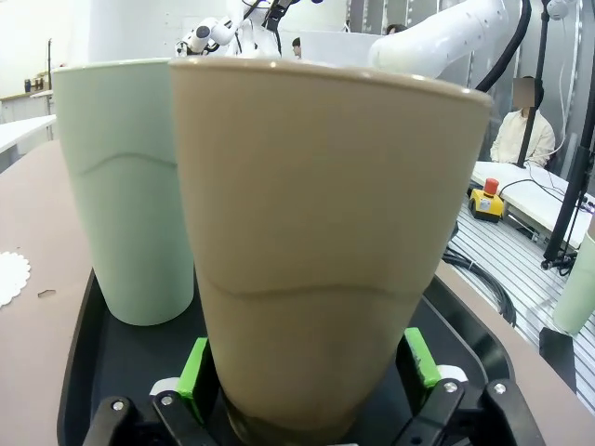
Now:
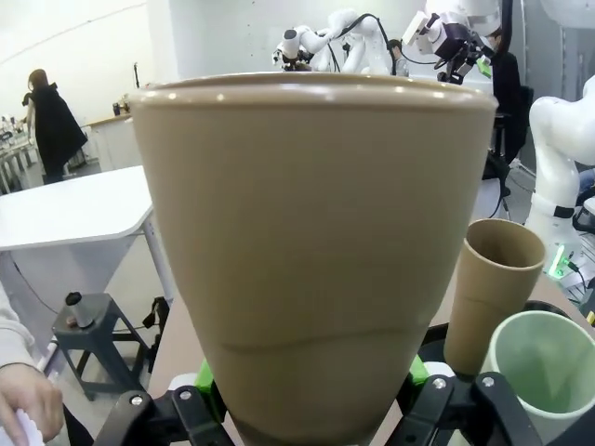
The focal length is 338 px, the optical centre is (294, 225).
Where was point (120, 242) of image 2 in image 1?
hidden
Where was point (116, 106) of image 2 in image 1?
[28, 82]
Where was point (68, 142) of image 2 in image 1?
out of view
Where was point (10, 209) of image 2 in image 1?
out of view
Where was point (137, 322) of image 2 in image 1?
hidden
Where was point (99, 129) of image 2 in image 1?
[8, 105]
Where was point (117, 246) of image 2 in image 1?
hidden
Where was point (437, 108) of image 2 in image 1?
on the gripper
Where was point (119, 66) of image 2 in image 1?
[38, 43]
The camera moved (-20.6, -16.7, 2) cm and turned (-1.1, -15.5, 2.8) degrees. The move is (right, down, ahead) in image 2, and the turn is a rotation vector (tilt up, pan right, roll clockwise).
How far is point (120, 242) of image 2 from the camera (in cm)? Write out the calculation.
Same point in image 1: hidden, so can't triangulate
Depth by eye ≈ 260.7 cm
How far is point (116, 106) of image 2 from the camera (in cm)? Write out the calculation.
Same point in image 1: (28, 82)
Lens distortion: too large to triangulate
Depth by eye ≈ 363.2 cm
